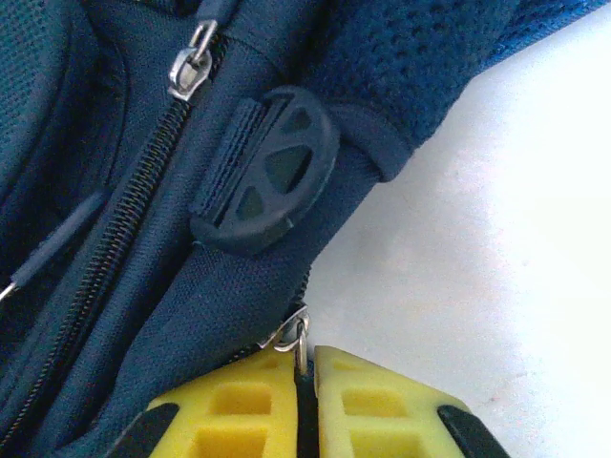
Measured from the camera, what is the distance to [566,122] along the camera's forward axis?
0.116m

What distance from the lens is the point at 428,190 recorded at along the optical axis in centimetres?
12.9

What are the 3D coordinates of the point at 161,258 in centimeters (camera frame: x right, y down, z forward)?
(-2.9, 0.6, 7.5)

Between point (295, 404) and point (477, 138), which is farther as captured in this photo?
point (477, 138)

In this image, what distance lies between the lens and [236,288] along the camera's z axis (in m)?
0.067

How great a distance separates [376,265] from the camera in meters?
0.135

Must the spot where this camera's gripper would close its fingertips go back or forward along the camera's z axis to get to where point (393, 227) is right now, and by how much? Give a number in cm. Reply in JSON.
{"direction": "forward", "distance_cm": 3.9}

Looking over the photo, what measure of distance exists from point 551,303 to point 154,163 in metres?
0.122

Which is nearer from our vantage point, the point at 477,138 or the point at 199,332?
the point at 199,332

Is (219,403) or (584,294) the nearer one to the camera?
(219,403)

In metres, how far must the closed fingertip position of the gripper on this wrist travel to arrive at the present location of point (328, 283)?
0.050

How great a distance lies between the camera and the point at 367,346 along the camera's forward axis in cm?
13.7

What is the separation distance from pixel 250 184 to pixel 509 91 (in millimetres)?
101

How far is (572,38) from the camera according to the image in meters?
0.115

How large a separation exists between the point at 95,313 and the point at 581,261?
13.5 centimetres

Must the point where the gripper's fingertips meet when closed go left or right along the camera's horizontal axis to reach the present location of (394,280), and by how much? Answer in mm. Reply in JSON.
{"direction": "right", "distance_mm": 31}

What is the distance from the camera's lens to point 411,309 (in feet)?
0.431

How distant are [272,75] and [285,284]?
0.042m

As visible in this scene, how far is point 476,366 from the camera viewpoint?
0.124 meters

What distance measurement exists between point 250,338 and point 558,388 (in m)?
0.105

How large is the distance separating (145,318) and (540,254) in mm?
116

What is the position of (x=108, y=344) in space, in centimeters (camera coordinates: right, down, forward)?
(-4.0, 2.4, 7.6)

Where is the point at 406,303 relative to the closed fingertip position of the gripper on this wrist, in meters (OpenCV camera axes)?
(0.035, -0.007, 0.038)

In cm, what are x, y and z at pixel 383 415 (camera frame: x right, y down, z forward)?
(1.5, 3.6, 7.1)

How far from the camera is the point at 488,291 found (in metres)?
0.123
